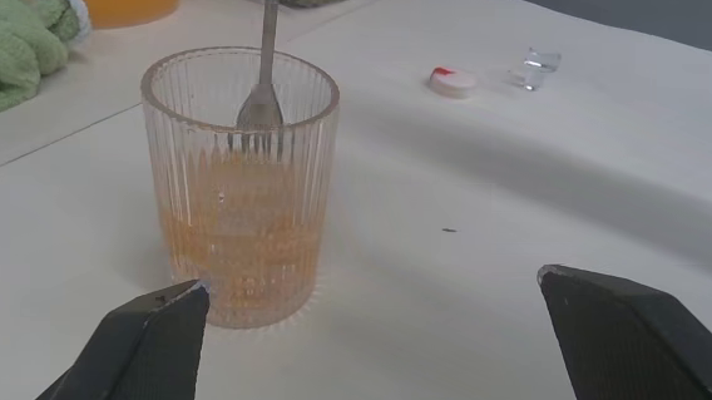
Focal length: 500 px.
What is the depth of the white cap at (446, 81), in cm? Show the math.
Actual span ≈ 3.6 cm
Edges: (429, 79), (473, 86)
Apparent span = √((473 − 429)² + (86 − 79)²) = 45 px
Depth = focal length × actual span / apparent span = 500 × 3.6 / 45 = 40.0 cm
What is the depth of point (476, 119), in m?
0.370
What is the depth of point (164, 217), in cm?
18.4
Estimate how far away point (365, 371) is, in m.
0.193
